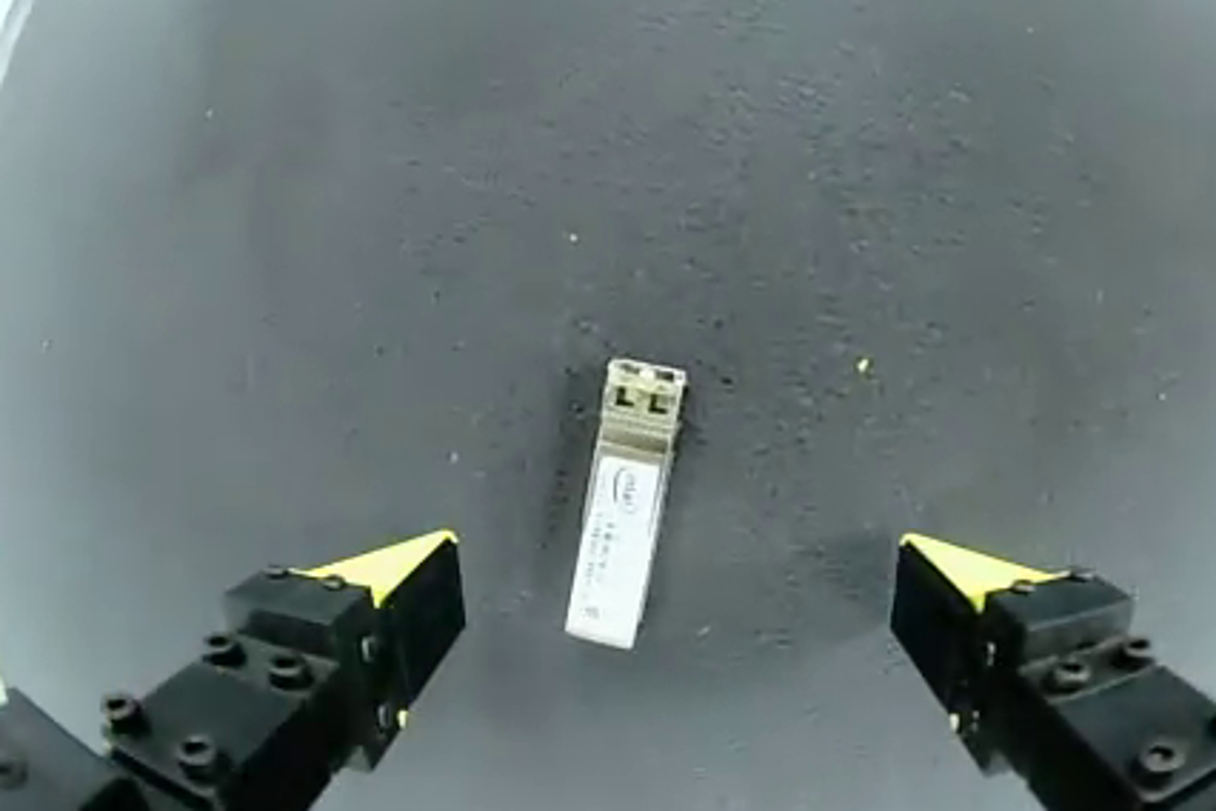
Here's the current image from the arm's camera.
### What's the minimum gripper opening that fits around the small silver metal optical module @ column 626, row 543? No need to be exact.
15mm

